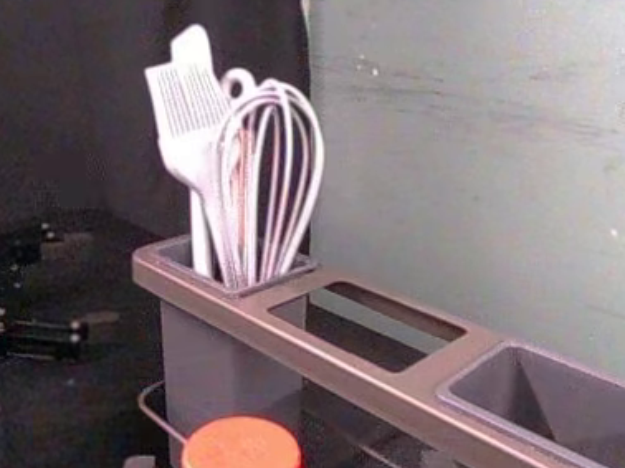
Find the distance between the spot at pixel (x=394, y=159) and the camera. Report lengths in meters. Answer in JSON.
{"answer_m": 0.900}
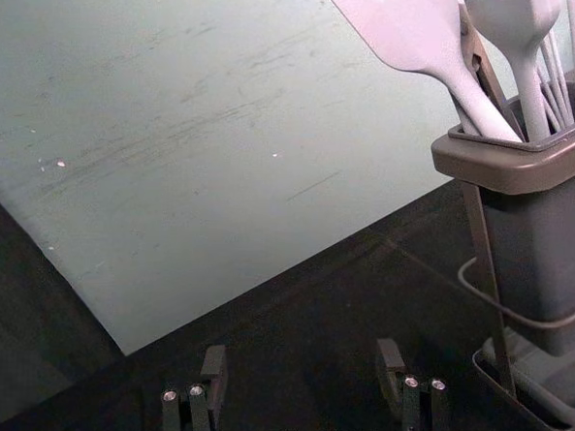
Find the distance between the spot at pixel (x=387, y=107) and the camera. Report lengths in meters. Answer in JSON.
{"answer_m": 0.759}
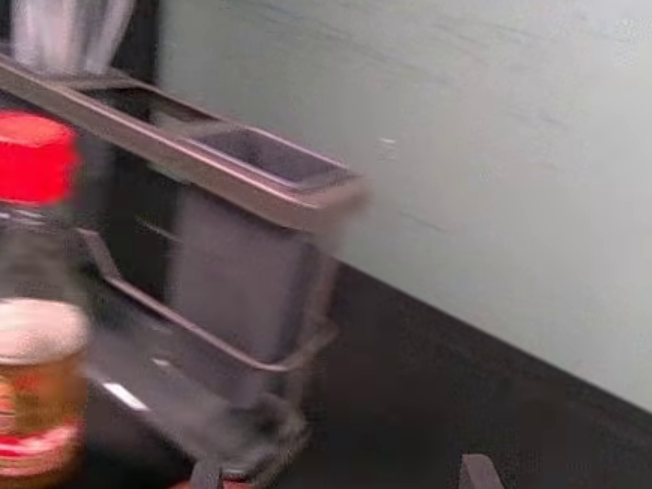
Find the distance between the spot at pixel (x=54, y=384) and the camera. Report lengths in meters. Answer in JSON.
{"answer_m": 0.226}
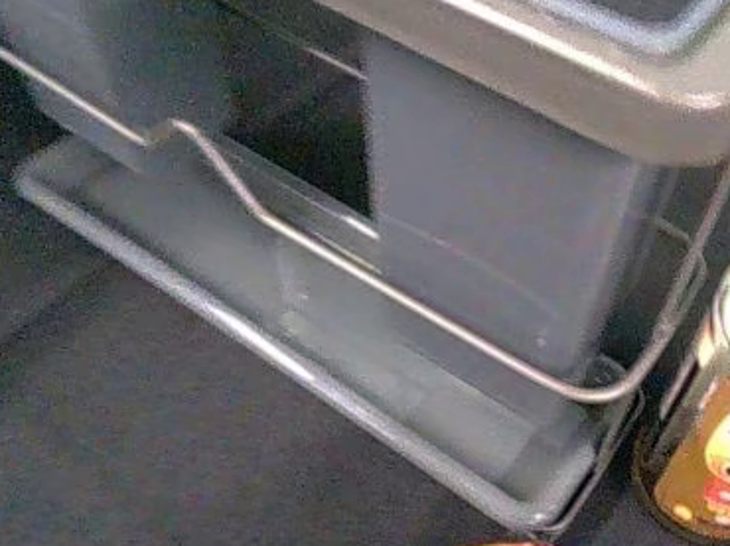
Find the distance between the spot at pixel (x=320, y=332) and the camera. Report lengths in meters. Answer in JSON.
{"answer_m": 0.263}
